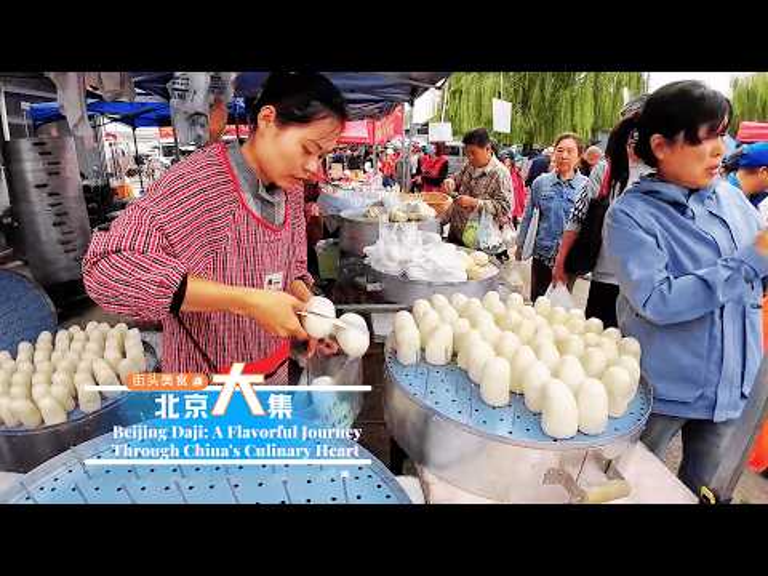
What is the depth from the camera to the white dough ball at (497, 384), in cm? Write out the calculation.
Opposite edges: (496, 355), (494, 407)
True size across the view: about 7.9 cm
Apparent size = sqrt((496 - 494)^2 + (407 - 355)^2) = 52 px
Focal length: about 470 px
Distance = focal length * true size / apparent size = 470 * 7.9 / 52 = 71.4 cm
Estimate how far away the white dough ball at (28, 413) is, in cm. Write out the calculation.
Opposite edges: (11, 401), (41, 425)
True size across the view: about 6.5 cm
Apparent size = sqrt((41 - 11)^2 + (425 - 401)^2) = 38 px
Distance = focal length * true size / apparent size = 470 * 6.5 / 38 = 80.4 cm
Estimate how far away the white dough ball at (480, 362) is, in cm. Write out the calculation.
Opposite edges: (487, 342), (469, 377)
True size across the view: about 6.5 cm
Apparent size = sqrt((487 - 469)^2 + (377 - 342)^2) = 39 px
Distance = focal length * true size / apparent size = 470 * 6.5 / 39 = 78.3 cm
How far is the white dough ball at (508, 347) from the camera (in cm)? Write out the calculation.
Opposite edges: (514, 333), (501, 356)
True size across the view: about 4.5 cm
Apparent size = sqrt((514 - 501)^2 + (356 - 333)^2) = 26 px
Distance = focal length * true size / apparent size = 470 * 4.5 / 26 = 81.3 cm
